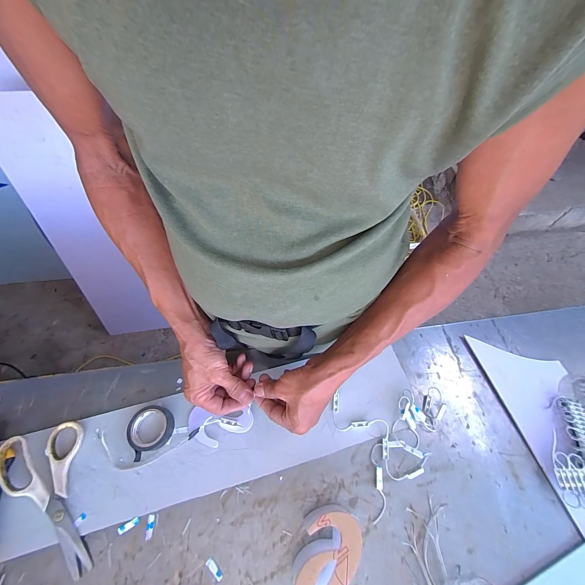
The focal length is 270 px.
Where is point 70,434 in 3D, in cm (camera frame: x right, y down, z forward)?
(-31.7, 20.2, 39.0)

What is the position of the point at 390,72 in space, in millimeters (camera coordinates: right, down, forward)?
(53, -120, 149)

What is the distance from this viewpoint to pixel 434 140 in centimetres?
19.4

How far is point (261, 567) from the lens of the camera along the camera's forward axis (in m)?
0.335

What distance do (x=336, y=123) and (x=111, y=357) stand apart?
1350mm

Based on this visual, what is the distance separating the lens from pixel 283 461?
0.387 meters

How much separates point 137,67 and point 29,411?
493mm

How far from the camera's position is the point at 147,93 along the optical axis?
0.573 ft

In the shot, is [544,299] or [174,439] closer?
[174,439]

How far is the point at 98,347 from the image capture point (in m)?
1.201

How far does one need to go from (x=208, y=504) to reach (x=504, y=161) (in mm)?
492

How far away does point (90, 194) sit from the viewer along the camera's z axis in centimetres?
32.9

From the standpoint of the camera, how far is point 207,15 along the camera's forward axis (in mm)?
134

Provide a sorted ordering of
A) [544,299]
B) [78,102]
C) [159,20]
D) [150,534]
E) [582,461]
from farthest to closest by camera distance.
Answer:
[544,299], [582,461], [150,534], [78,102], [159,20]

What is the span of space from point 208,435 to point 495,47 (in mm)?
471

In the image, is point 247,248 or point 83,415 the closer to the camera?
point 247,248

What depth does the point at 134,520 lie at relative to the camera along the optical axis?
0.350 m

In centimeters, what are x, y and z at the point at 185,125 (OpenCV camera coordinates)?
(-7.3, -11.3, 18.6)

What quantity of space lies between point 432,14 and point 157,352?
1320mm

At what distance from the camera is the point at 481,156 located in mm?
217

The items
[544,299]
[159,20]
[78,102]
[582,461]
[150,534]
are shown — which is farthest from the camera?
[544,299]

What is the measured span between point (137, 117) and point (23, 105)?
897 mm

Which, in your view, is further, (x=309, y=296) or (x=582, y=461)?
(x=582, y=461)
